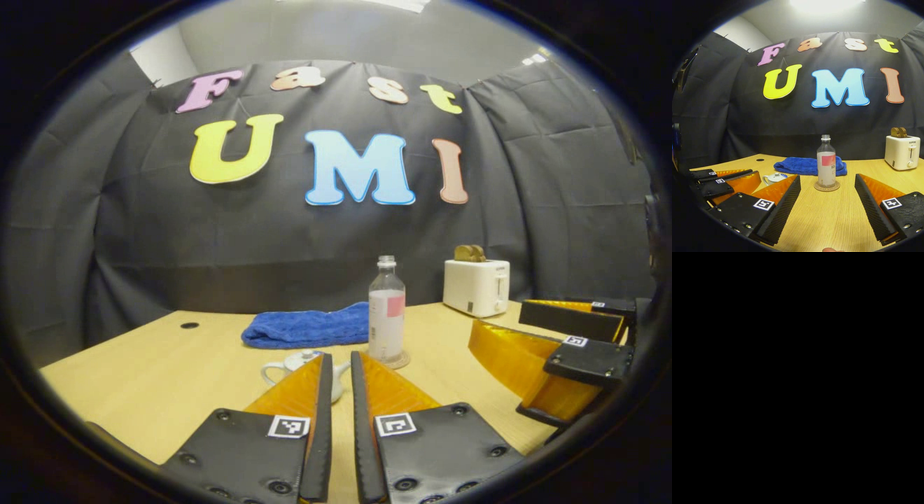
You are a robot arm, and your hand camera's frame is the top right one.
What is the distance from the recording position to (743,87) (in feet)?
2.981

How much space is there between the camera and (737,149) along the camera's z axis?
91.9 centimetres

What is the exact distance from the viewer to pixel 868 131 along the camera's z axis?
52.1cm

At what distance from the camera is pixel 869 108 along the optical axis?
0.523 meters

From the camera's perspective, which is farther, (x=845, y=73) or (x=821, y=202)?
(x=845, y=73)

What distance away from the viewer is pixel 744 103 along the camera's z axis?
0.882 meters

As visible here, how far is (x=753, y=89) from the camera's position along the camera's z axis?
2.800 feet

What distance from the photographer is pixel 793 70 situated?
2.430ft

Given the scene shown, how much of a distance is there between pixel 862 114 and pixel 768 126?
0.622m

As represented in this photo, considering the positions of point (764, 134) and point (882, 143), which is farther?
point (764, 134)

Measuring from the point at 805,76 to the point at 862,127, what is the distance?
0.524m

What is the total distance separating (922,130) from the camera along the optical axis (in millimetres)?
347

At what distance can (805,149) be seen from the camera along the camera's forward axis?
2.231ft

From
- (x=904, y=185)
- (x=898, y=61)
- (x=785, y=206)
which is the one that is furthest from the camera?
(x=898, y=61)

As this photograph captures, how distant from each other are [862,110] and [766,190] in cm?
61.6

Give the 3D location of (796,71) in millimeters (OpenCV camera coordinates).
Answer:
(-37, -449, 732)

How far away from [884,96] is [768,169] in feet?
2.602

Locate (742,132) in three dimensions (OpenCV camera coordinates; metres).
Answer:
(-0.491, 0.061, 0.886)

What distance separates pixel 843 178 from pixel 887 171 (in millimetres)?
189

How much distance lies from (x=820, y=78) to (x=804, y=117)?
0.990 ft

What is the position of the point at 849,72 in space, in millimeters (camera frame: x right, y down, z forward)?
(298, -395, 576)

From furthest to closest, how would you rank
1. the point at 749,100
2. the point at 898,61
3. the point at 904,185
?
1. the point at 749,100
2. the point at 898,61
3. the point at 904,185
